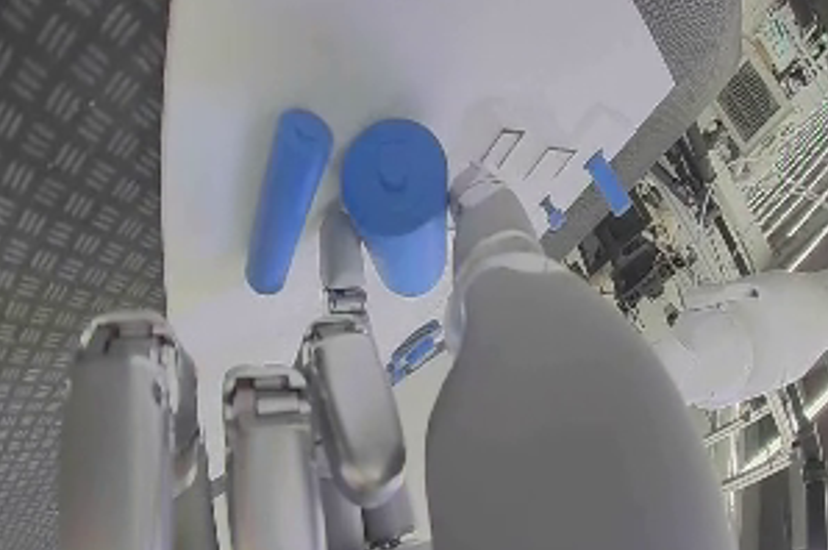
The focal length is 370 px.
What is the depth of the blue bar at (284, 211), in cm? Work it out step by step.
Real size ≈ 4.9 cm
Edges: (263, 294), (311, 114)
Apparent size = sqrt((311 - 263)^2 + (294 - 114)^2) = 186 px
Distance from the camera = focal length * real size / apparent size = 370 * 4.9 / 186 = 9.7 cm
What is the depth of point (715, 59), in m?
0.330
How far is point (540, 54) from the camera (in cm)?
13.4
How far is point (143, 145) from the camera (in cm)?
6.8
